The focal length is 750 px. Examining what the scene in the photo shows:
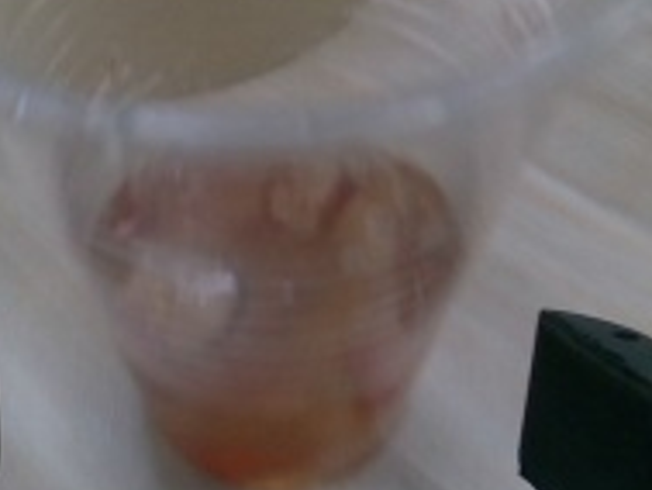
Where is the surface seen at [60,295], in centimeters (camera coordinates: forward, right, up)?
(15.5, -5.7, -1.1)

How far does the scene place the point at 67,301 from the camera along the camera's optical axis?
15.4cm

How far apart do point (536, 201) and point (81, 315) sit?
0.103m

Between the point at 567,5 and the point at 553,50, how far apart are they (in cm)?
2.2

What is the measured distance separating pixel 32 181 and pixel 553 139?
124 mm

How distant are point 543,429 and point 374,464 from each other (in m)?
0.045

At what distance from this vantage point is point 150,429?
0.451 ft

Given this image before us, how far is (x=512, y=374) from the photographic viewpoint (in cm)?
15.0

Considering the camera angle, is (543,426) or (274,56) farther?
(274,56)

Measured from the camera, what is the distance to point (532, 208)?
0.580 feet

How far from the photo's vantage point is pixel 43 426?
13.6 cm

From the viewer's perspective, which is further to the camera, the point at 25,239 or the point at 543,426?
the point at 25,239

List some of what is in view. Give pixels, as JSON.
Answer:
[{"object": "cup", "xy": [267, 239]}]

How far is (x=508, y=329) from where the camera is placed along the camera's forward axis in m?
0.157

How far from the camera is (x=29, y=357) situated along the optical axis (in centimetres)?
14.5

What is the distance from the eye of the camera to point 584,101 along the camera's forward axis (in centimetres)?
19.9

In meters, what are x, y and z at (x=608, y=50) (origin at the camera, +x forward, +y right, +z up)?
(0.210, 0.070, 0.049)
